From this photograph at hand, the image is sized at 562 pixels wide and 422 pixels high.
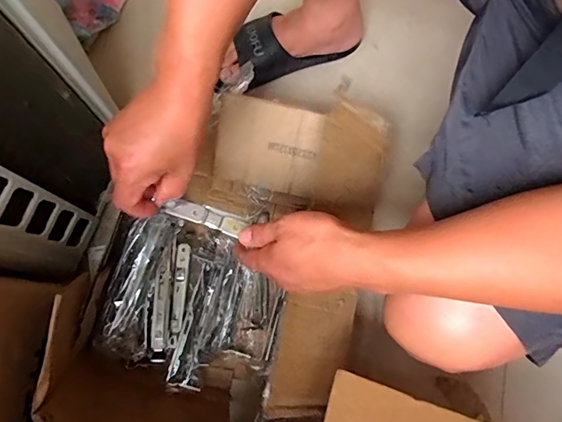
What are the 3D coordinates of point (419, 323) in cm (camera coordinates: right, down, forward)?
(12.8, 10.4, 39.9)

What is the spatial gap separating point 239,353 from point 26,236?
34.6 cm

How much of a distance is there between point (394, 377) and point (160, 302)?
0.39 m

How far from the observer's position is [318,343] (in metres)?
0.53

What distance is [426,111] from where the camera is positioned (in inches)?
31.06

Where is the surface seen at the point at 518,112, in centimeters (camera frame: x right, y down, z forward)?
(21.5, -8.9, 39.4)

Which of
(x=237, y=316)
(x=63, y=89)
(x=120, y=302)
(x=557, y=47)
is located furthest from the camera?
(x=237, y=316)

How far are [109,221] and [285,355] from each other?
383mm

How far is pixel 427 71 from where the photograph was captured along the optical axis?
2.581 feet

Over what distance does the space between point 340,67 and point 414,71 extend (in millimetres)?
137

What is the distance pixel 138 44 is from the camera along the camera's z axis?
30.73 inches

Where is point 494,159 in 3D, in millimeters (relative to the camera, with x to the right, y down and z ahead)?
(196, -47, 398)

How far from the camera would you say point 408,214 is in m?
0.75

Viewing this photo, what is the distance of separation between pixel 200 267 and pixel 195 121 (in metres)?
0.33

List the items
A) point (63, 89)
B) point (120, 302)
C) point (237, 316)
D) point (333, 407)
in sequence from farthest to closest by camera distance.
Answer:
point (237, 316), point (120, 302), point (63, 89), point (333, 407)

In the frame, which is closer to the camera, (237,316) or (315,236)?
(315,236)

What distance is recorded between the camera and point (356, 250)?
14.49 inches

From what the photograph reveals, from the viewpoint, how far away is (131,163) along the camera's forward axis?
390 mm

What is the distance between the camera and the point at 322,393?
527 millimetres

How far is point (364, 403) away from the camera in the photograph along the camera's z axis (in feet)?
1.45

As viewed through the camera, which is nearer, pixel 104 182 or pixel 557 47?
pixel 557 47

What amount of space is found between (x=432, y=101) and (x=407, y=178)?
0.493ft

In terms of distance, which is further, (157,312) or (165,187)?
(157,312)
